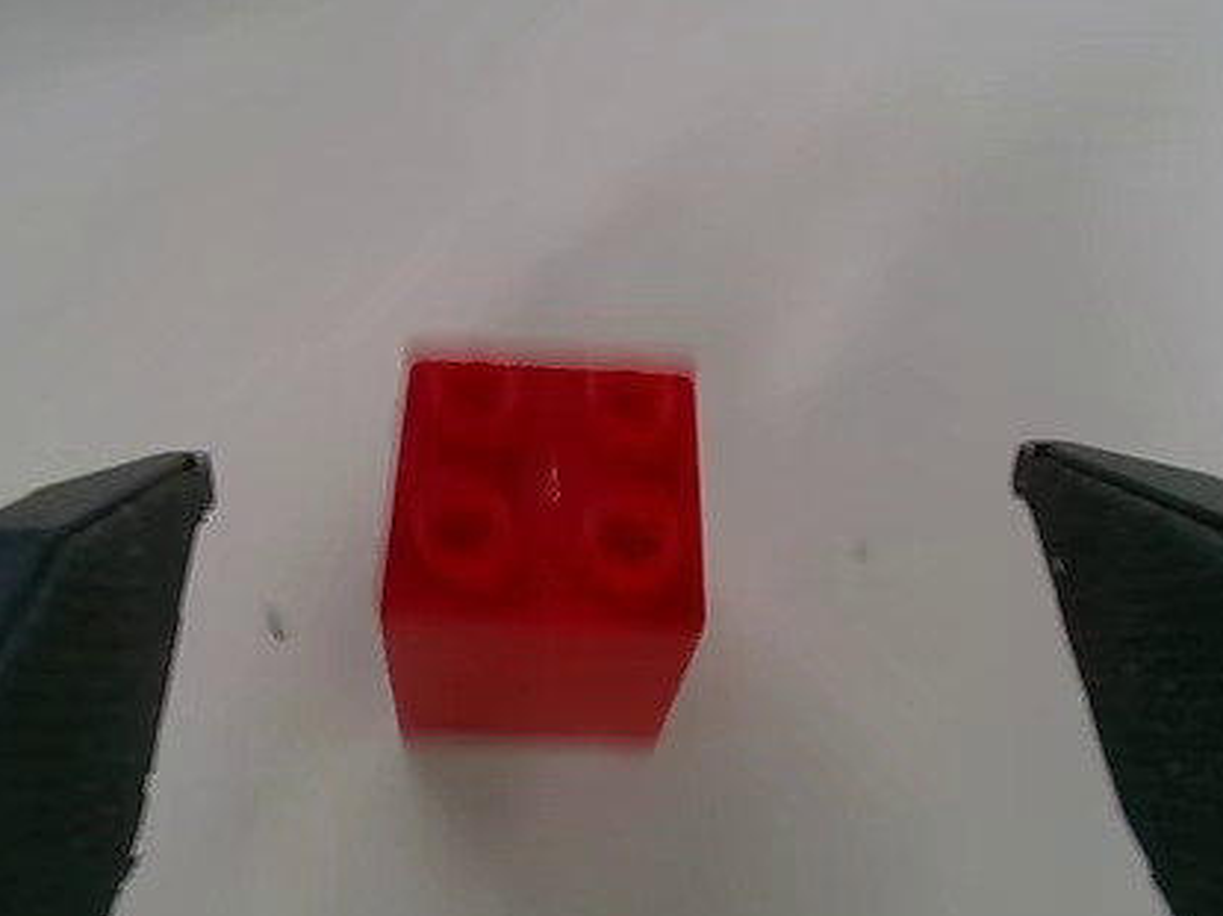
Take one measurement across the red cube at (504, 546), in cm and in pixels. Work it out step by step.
Real size: about 3.2 cm
Edges: (386, 542), (701, 554)
Size in the image = sqrt((701 - 386)^2 + (554 - 542)^2) = 315 px
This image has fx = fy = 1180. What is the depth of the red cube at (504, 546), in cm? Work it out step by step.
Depth = focal length * real size / size in the image = 1180 * 3.2 / 315 = 12.0 cm
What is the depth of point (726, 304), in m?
0.186
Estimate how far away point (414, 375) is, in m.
0.125
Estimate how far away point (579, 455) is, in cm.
12.4
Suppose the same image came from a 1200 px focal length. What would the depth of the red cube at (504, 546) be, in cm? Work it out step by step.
Depth = focal length * real size / size in the image = 1200 * 3.2 / 315 = 12.2 cm
